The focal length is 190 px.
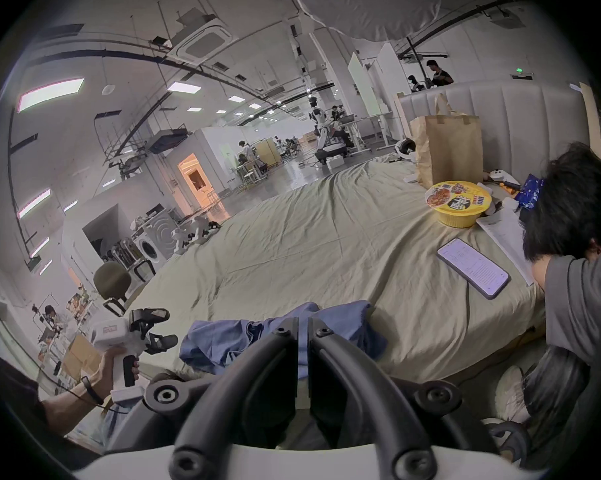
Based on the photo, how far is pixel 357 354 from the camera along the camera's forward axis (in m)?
0.07

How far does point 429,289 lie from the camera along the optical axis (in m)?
0.28

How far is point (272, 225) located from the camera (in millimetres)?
842

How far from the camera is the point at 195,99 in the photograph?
535.0 cm

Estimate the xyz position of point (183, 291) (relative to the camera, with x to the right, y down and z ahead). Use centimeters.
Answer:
(-48.5, 21.2, 66.9)

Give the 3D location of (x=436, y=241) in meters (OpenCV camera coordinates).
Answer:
(0.315, 0.002, 0.362)

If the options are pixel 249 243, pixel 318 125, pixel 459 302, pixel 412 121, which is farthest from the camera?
pixel 318 125

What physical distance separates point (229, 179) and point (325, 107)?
14.768 feet

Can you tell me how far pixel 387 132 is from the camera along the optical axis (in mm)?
3724

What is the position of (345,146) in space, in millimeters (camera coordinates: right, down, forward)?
(981, -2035, 3707)

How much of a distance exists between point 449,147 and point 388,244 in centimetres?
37.5

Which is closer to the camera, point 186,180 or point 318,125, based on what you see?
point 318,125

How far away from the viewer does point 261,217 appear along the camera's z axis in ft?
3.35

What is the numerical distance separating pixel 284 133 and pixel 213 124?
9.799ft

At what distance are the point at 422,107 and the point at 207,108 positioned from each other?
8.12 meters

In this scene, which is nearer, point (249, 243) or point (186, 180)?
point (249, 243)

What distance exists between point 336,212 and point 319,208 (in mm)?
115

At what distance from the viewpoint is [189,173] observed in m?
6.68

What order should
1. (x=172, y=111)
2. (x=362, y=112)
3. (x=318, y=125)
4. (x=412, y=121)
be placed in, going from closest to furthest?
(x=412, y=121), (x=318, y=125), (x=362, y=112), (x=172, y=111)

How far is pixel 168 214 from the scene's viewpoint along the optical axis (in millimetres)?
2565

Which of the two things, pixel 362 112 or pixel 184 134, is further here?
pixel 184 134

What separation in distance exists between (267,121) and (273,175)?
106.90 inches

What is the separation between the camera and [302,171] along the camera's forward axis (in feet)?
14.94
